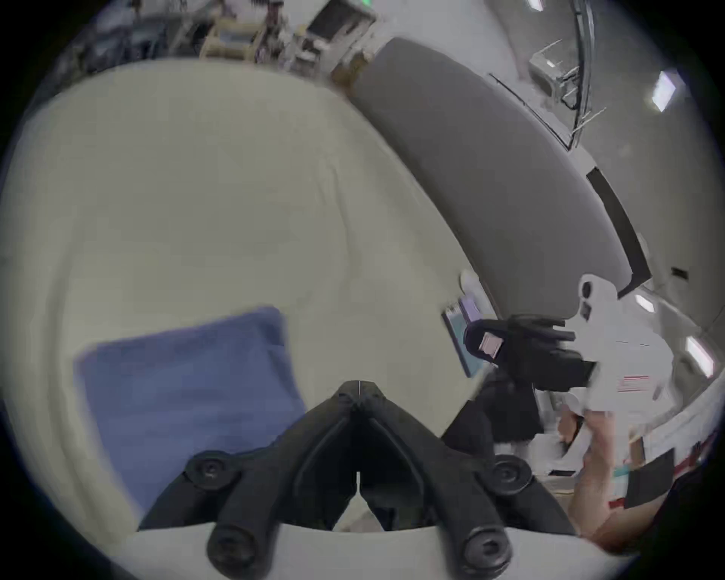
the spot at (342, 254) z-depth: 345 mm
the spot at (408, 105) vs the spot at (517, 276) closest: the spot at (517, 276)
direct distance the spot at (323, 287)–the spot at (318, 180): 248 mm
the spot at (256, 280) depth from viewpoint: 240 mm
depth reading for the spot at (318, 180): 398 mm
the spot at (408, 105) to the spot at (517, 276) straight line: 806 mm
